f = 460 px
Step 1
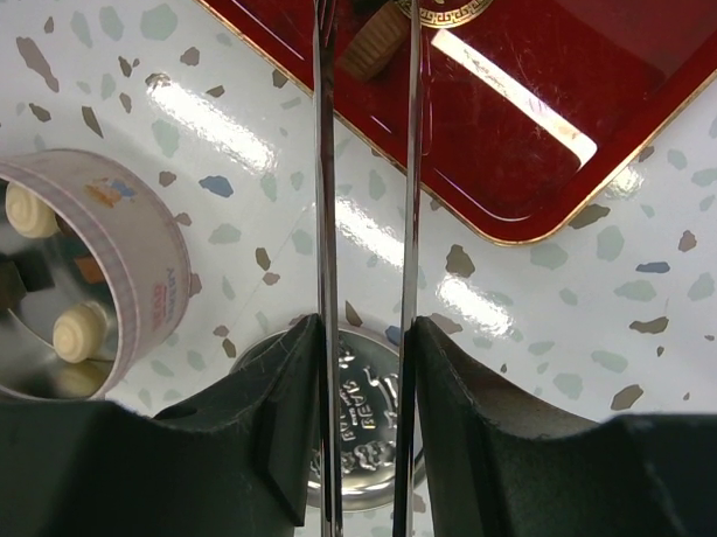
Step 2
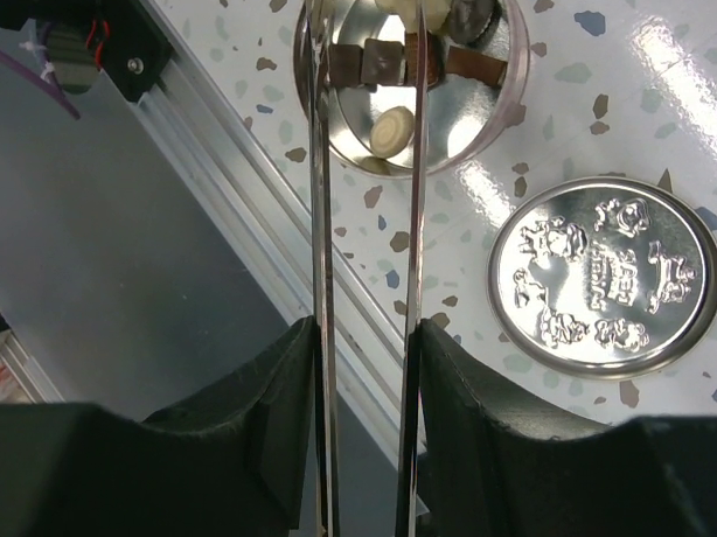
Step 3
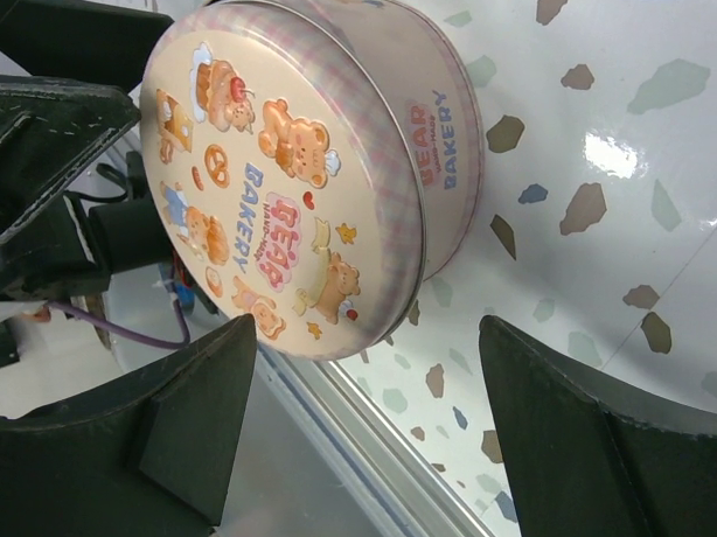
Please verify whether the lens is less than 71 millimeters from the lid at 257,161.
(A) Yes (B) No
B
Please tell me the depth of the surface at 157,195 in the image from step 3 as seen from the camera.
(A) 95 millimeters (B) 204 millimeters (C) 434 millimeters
B
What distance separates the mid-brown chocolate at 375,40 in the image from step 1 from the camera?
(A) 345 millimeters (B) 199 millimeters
B
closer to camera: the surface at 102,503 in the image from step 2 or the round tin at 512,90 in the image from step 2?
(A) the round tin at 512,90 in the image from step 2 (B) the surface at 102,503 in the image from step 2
B
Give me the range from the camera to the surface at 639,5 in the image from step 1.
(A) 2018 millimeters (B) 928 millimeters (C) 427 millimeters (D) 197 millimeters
D
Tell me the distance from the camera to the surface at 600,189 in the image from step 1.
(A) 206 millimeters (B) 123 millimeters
A
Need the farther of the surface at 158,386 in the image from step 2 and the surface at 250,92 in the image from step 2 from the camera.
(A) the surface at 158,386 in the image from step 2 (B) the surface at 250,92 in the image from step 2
A
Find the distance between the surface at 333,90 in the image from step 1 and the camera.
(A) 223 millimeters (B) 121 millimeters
A
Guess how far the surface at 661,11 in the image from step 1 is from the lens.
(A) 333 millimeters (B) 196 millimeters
B
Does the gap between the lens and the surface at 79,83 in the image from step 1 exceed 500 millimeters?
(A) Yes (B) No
B
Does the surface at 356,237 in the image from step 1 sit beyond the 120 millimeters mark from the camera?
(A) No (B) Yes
B
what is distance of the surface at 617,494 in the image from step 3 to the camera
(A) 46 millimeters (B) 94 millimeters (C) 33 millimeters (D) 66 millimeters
D
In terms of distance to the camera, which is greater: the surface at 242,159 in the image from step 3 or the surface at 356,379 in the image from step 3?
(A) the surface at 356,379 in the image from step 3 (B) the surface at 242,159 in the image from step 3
A
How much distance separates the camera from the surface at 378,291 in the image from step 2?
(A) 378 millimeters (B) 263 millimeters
A
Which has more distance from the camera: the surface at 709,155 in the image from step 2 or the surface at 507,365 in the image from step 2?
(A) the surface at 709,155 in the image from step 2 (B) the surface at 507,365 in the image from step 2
B
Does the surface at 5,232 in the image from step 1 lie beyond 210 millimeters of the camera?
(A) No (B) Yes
B
